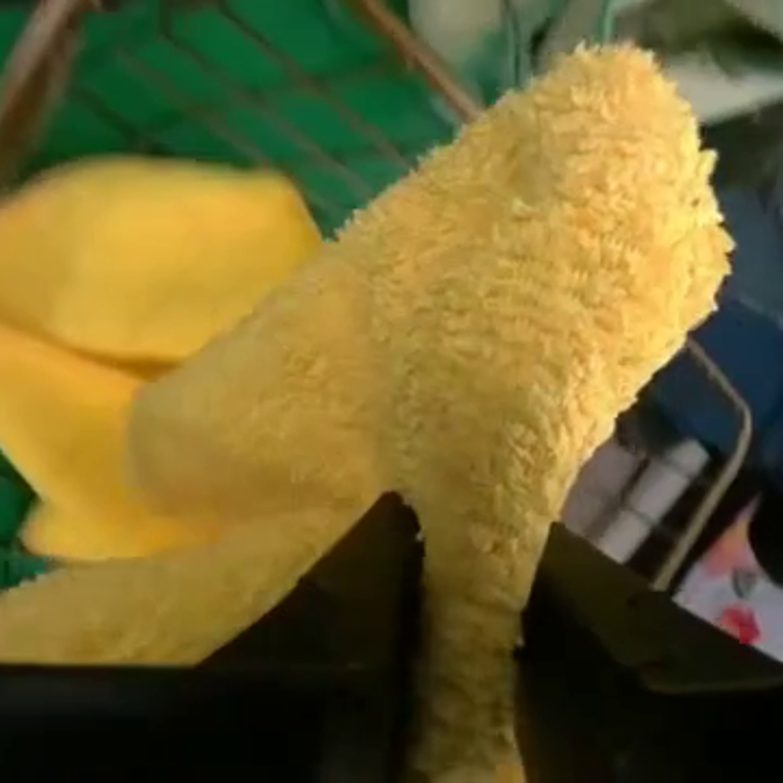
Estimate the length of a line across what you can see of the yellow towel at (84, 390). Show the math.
Physical span ≈ 13.8 cm
Edges: (27, 547), (170, 161)
Apparent span = sqrt((170 - 27)^2 + (547 - 161)^2) = 412 px
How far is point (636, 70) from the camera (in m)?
0.09
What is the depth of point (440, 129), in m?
0.29
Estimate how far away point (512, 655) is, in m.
0.08
